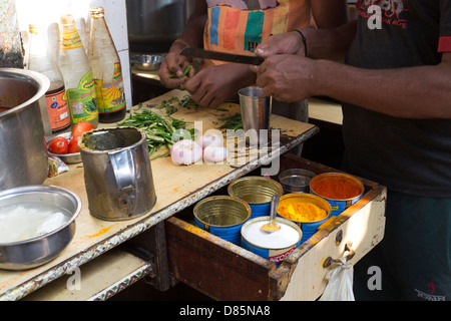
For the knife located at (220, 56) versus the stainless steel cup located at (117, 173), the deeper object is the knife.
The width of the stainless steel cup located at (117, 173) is 4.7 inches.
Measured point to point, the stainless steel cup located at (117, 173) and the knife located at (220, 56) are 17.4 inches apart.
